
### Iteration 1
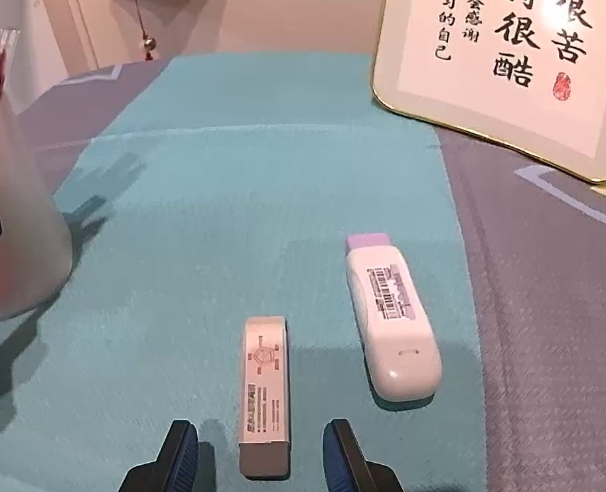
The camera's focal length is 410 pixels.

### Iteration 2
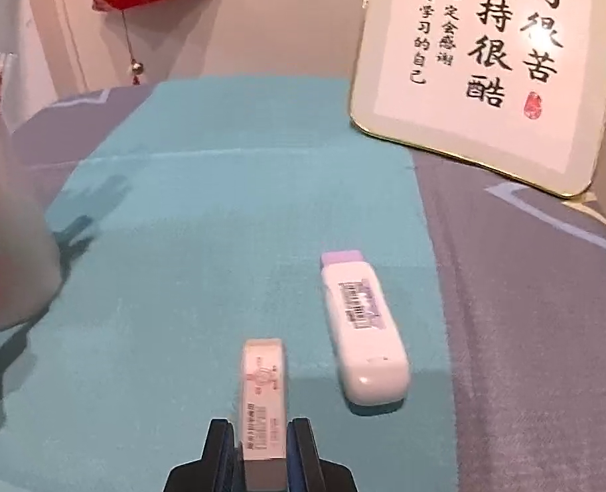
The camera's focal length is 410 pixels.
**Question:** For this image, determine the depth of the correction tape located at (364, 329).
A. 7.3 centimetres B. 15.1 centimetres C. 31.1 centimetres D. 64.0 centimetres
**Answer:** B

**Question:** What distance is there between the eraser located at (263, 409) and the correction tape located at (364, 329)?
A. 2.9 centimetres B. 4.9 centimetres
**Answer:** B

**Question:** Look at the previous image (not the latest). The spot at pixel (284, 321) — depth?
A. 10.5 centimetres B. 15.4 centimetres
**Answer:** B

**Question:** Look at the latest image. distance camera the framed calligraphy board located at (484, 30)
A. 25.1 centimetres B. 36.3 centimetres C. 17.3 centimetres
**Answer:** A

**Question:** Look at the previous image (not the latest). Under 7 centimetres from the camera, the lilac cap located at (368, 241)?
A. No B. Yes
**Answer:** A

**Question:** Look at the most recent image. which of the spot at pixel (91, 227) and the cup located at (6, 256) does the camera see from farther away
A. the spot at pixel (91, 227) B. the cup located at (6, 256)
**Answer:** A

